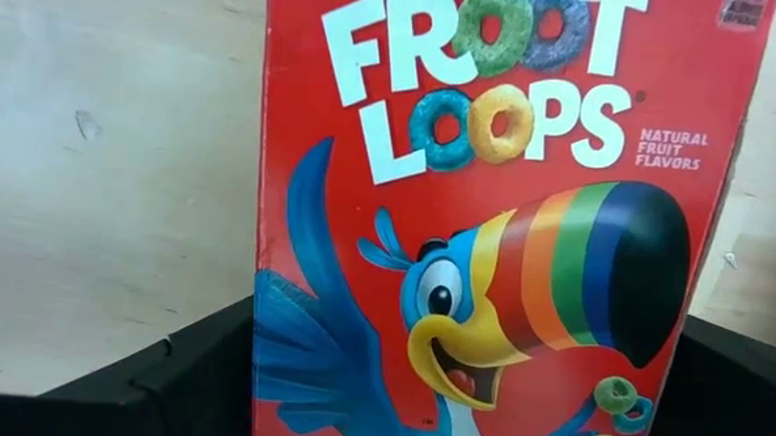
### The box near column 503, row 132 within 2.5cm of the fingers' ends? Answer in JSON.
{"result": false}

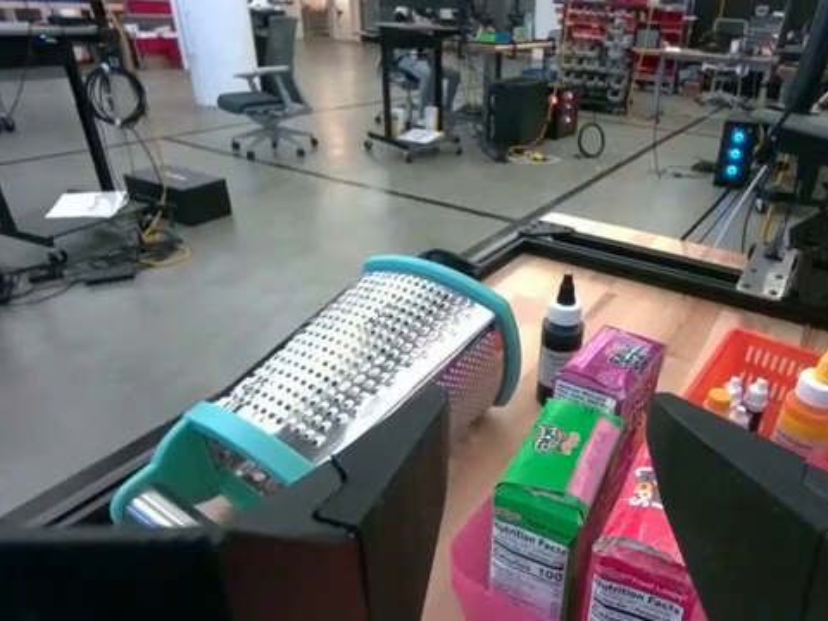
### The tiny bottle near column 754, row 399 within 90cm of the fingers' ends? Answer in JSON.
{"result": true}

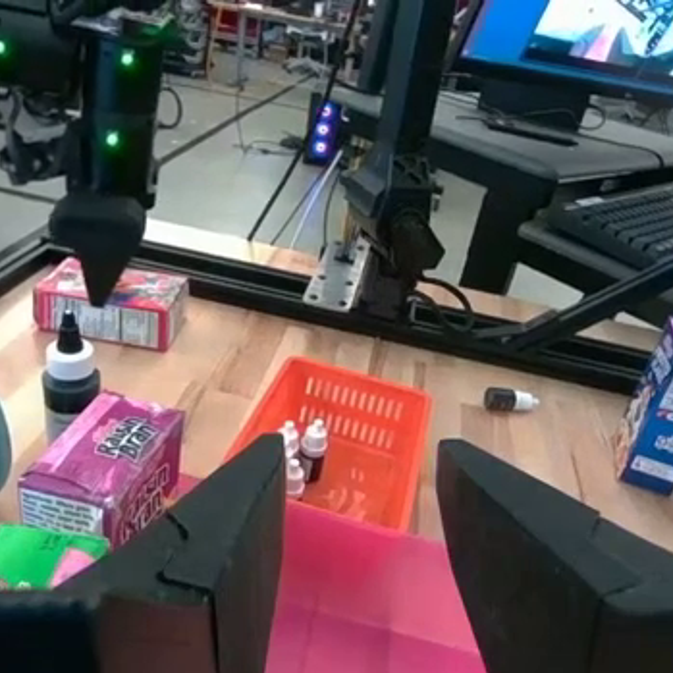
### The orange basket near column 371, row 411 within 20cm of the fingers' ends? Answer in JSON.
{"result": false}

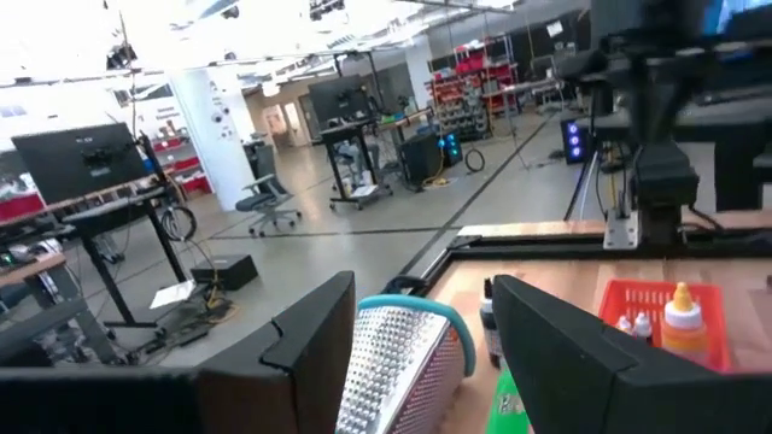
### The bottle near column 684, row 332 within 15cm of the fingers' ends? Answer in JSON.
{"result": false}

